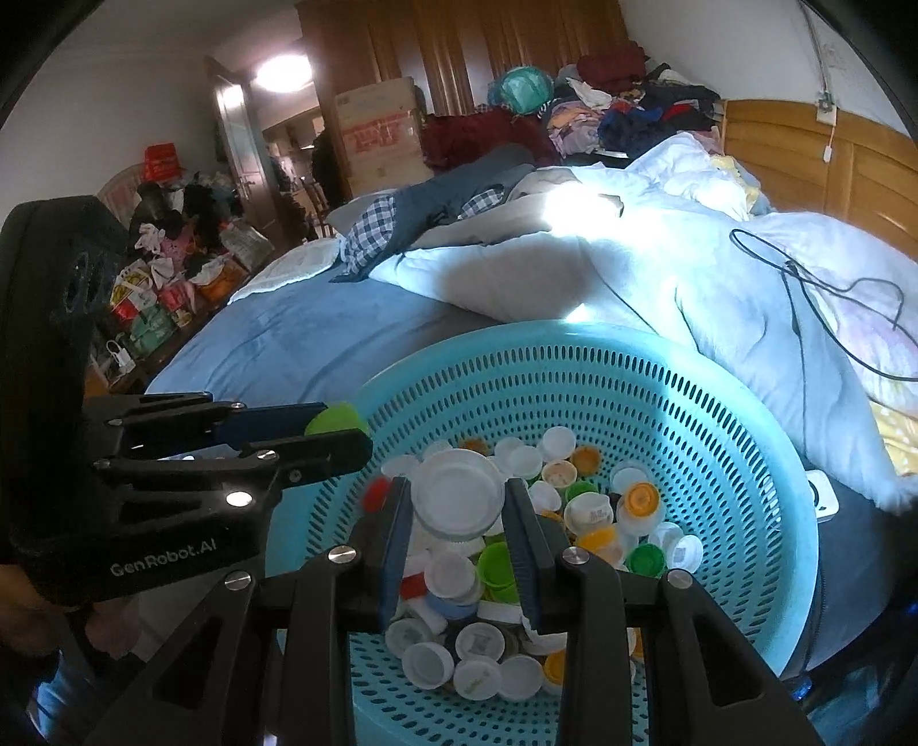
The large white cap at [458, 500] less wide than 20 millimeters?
no
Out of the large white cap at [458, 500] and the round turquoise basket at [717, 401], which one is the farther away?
The round turquoise basket is more distant.
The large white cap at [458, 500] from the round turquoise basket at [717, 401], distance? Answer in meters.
0.236 meters
